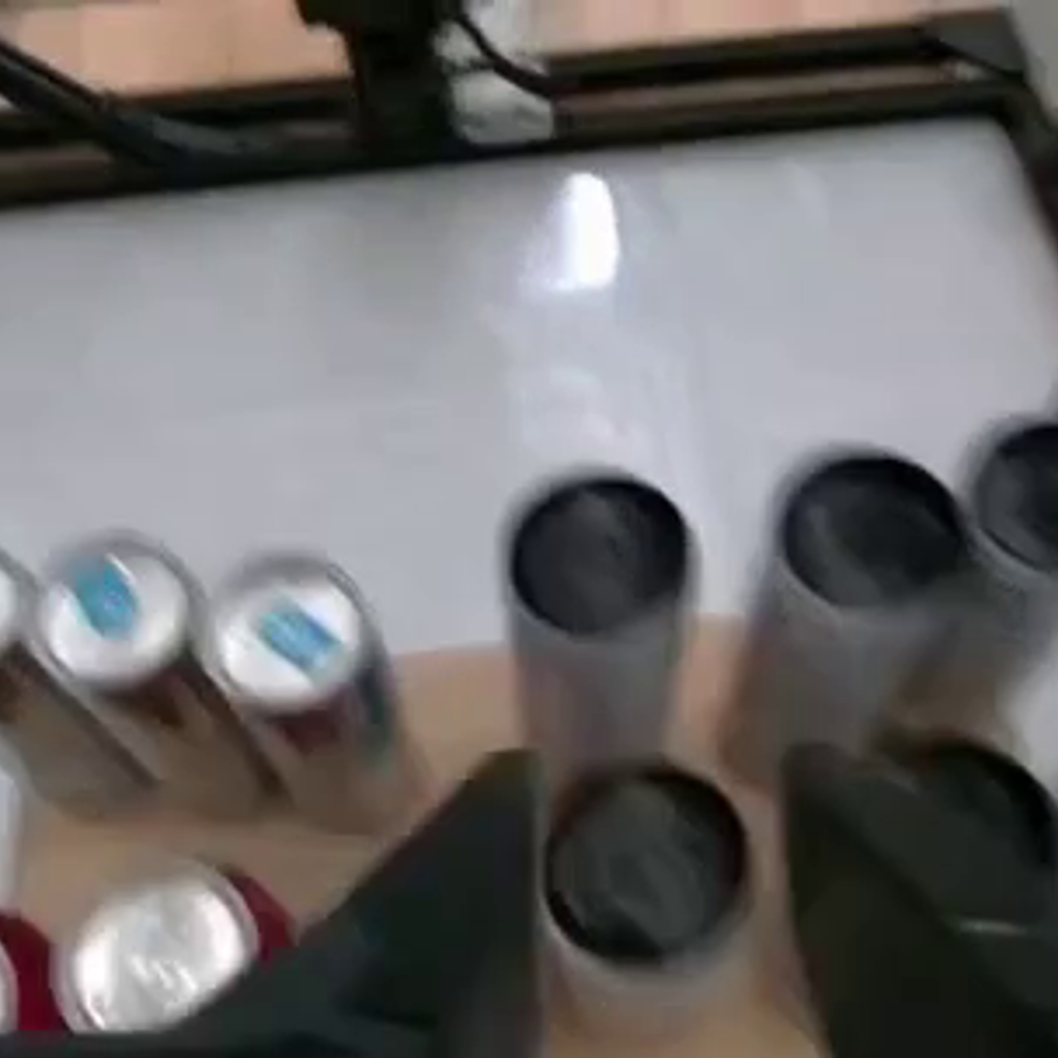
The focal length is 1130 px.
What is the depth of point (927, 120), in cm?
68.9
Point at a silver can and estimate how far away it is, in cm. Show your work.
Pixel: (297, 659)
Edge pixels: (251, 736), (384, 653)
Span in pixels = √((384 - 251)² + (736 - 653)²) = 157 px
True span ≈ 4.8 cm
Distance = focal length × true span / span in pixels = 1130 × 4.8 / 157 = 34.5 cm
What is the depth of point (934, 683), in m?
0.388
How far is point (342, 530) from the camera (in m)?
0.563
